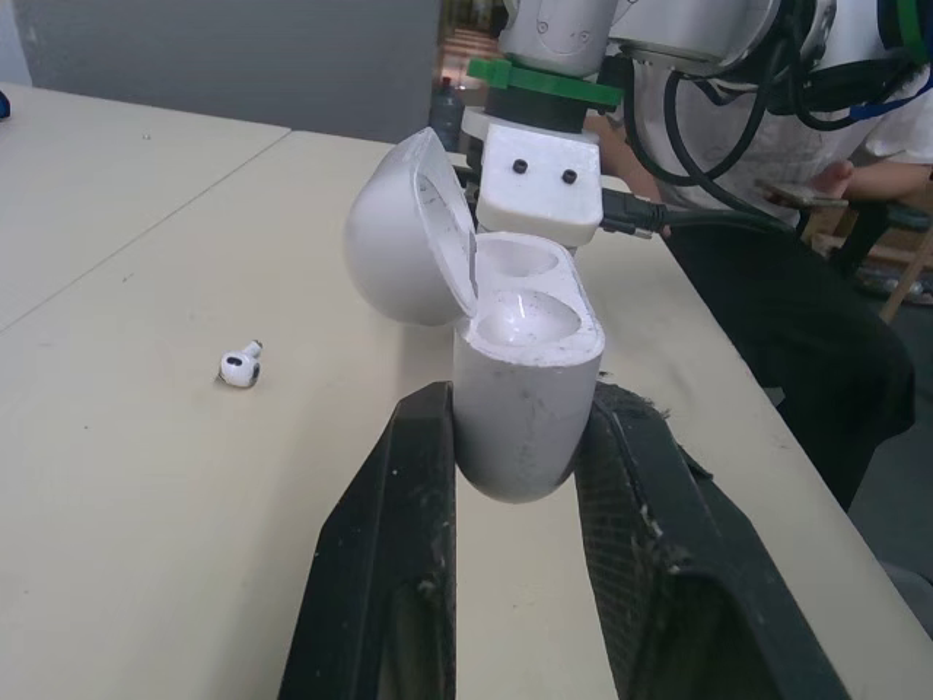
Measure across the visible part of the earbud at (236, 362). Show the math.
True size ≈ 1.7 cm
Endpoints: (221, 361), (260, 364)
Apparent size = sqrt((260 - 221)^2 + (364 - 361)^2) = 39 px
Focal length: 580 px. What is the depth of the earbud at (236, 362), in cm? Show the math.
Distance from the camera = focal length * true size / apparent size = 580 * 1.7 / 39 = 25.3 cm
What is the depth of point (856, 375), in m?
0.899
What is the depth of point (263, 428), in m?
0.244
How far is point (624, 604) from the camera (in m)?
0.068
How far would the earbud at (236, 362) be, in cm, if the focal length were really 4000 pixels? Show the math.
Distance from the camera = focal length * true size / apparent size = 4000 * 1.7 / 39 = 174.4 cm
